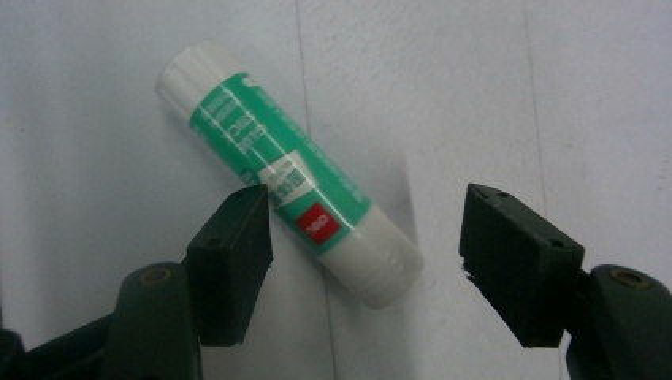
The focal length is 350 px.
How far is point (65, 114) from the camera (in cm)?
11.8
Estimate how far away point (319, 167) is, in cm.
10.5
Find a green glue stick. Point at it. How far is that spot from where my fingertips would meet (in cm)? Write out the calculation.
Where the fingertips would meet: pixel (362, 209), depth ≈ 11.2 cm
Green glue stick: pixel (267, 149), depth ≈ 10.1 cm
Forward = object depth - fingertip depth = 10.1 - 11.2 = -1.1 cm
Right of the fingertips ≈ -2.9 cm
Down from the fingertips ≈ -1.8 cm
Straight-line distance = √(forward² + right² + down²) = √((-1.1)² + (-2.9)² + (-1.8)²) = 3.6 cm
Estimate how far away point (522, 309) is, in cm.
7.2
